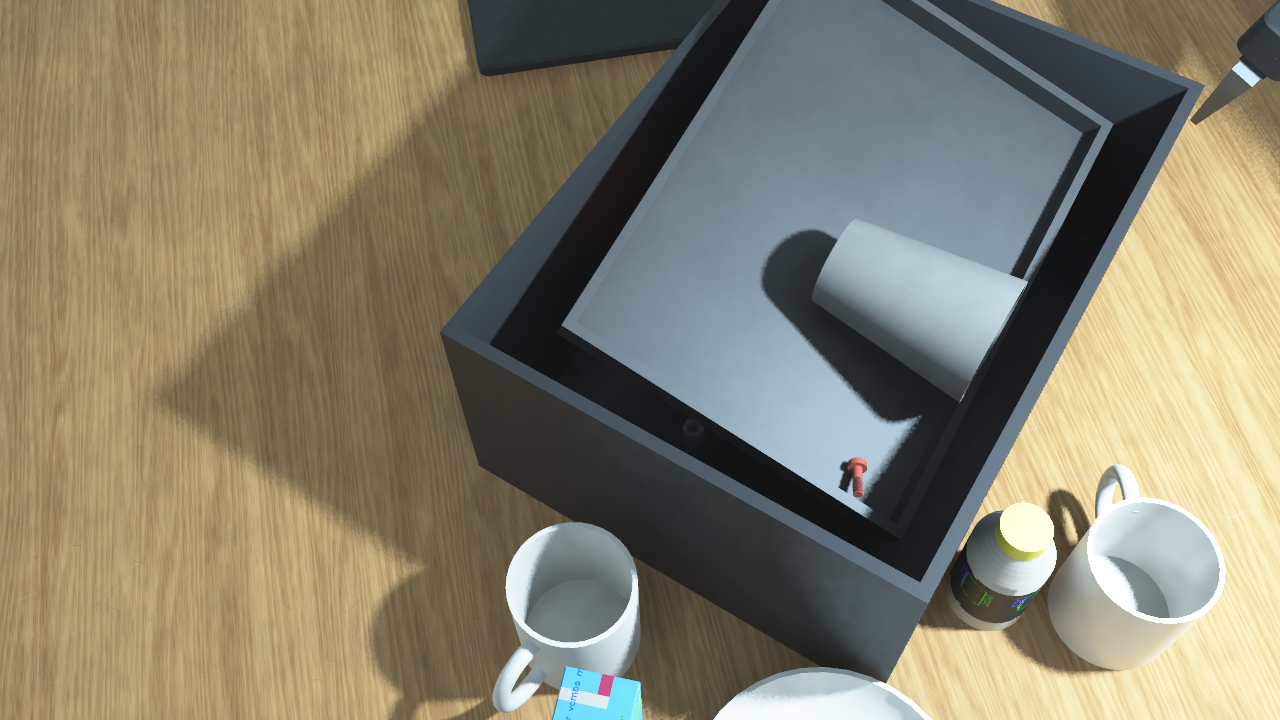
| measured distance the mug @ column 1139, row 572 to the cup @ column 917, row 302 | 255 millimetres |
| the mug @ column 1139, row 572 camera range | 788 millimetres |
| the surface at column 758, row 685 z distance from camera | 721 millimetres |
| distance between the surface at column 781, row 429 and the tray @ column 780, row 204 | 140 millimetres |
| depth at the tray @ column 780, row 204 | 763 millimetres |
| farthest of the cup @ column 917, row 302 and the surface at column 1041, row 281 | the surface at column 1041, row 281 |
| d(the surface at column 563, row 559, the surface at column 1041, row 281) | 411 millimetres |
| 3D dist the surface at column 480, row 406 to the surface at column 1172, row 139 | 452 millimetres |
